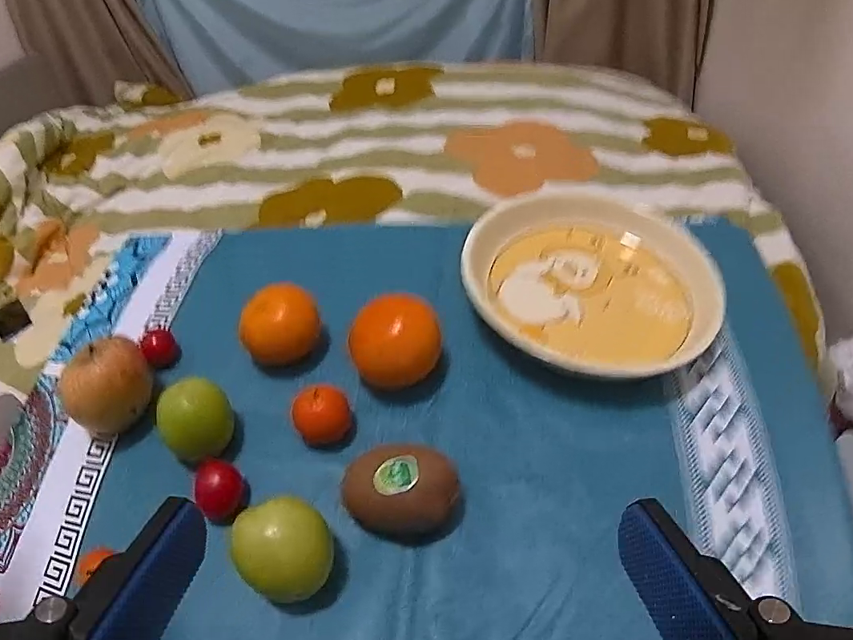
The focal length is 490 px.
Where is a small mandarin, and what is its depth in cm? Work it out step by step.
Location: (320, 413)
Edge pixels: (312, 385), (332, 447)
Apparent size = √((332 − 312)² + (447 − 385)²) = 65 px
Physical size ≈ 3.9 cm
Depth = focal length × physical size / apparent size = 490 × 3.9 / 65 = 29.4 cm
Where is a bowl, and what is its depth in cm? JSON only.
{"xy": [713, 307], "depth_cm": 30.5}
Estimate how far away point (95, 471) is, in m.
0.302
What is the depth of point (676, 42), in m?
1.078
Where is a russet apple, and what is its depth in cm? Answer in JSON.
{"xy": [104, 384], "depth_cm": 28.5}
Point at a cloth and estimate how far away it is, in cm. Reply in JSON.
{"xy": [488, 620], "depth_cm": 22.8}
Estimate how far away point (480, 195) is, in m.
0.779
